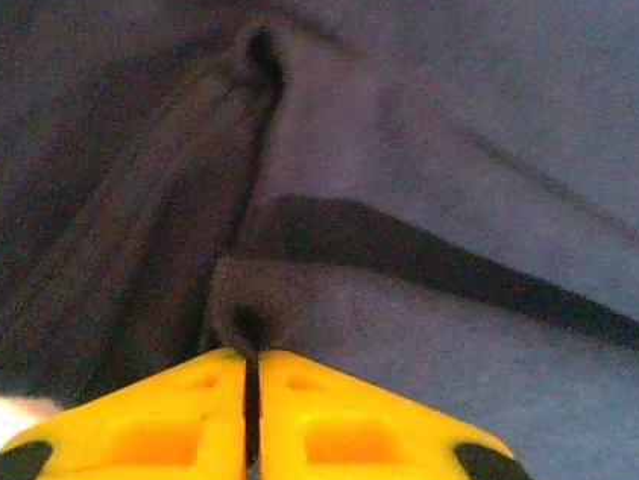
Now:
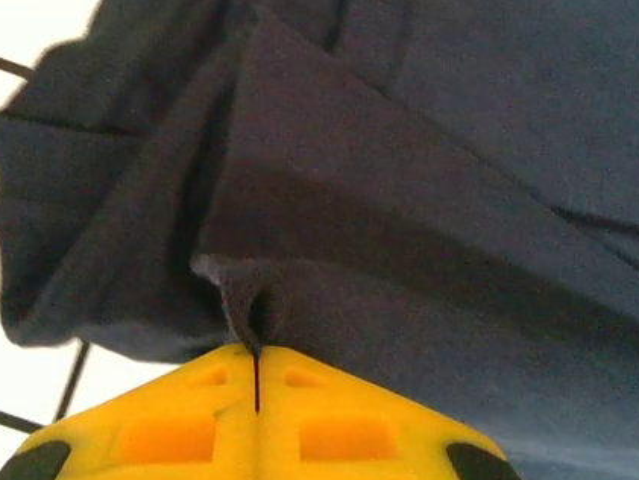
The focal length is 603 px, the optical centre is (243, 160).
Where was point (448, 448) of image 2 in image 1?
on the gripper
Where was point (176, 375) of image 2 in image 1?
on the gripper
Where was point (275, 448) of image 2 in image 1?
on the gripper
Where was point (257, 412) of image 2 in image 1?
on the gripper
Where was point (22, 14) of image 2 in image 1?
out of view
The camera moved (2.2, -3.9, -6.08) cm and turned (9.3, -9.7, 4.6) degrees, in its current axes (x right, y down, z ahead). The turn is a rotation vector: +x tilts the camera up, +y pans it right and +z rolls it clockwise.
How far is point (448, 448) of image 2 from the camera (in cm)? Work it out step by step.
Match in image 1: it moves with the camera, so can't triangulate
Estimated depth ≈ 6.3 cm
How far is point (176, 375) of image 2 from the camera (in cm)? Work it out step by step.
Match in image 1: it moves with the camera, so can't triangulate
Estimated depth ≈ 8.1 cm
